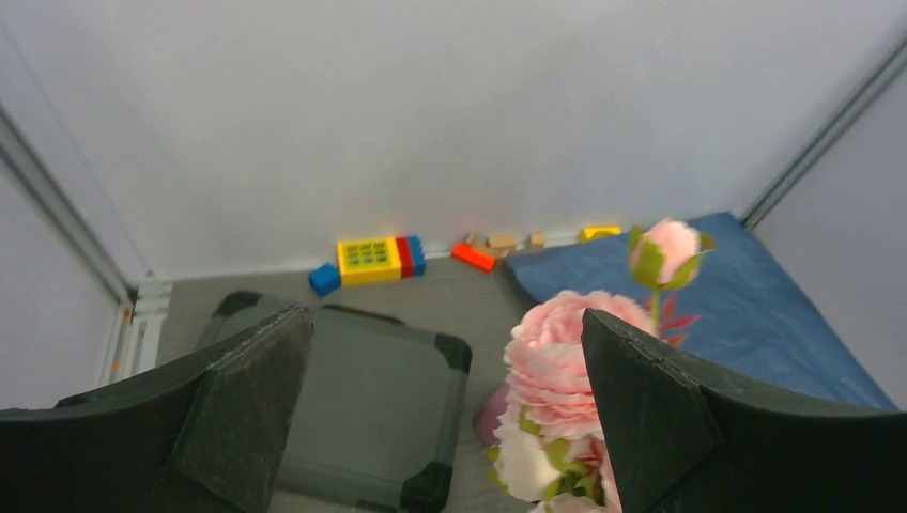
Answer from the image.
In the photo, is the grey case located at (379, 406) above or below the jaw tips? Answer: below
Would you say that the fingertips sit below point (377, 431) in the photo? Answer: no
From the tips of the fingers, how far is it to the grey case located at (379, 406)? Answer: about 42.4 cm
